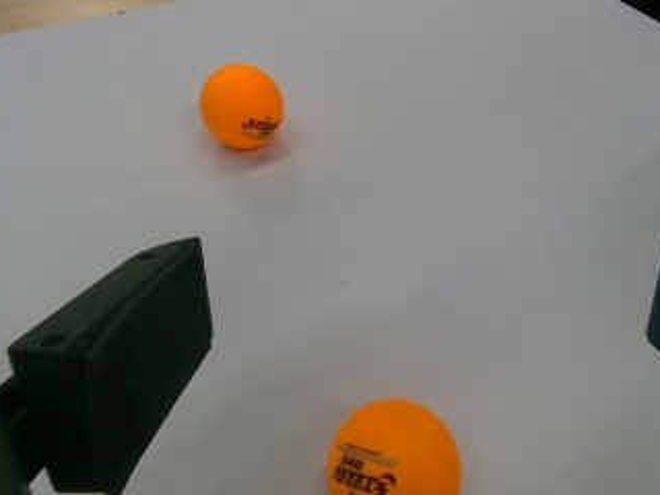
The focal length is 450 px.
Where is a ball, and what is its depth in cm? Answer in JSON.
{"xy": [240, 97], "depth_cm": 20.8}
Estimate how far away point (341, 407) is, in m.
0.163
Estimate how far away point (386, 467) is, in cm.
11.8
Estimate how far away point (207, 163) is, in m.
0.223
